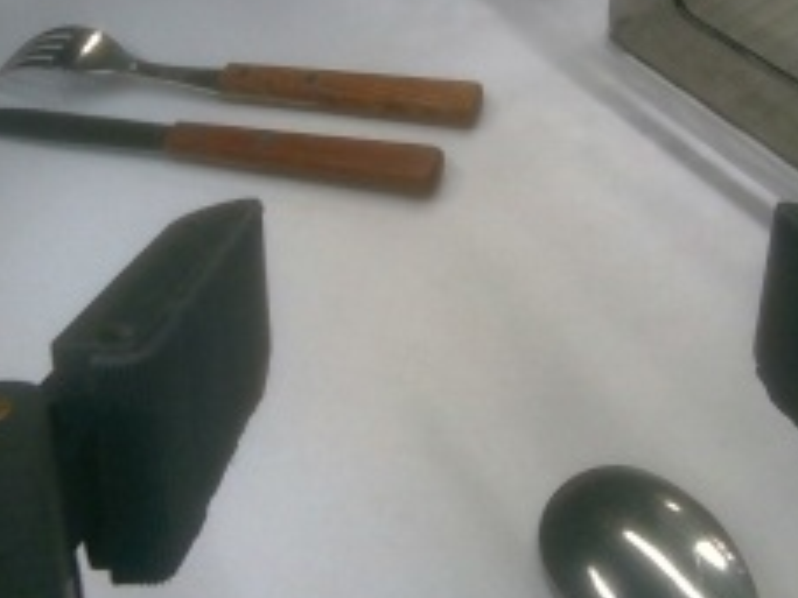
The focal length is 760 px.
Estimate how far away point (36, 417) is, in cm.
6.1
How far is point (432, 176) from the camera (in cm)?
23.8
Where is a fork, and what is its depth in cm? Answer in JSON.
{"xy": [71, 47], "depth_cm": 29.3}
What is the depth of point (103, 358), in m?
0.063
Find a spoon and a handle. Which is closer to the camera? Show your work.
Spoon: at (638, 550), depth ≈ 17.1 cm
Handle: at (379, 166), depth ≈ 24.1 cm
Comparison: 17.1 < 24.1
Answer: spoon
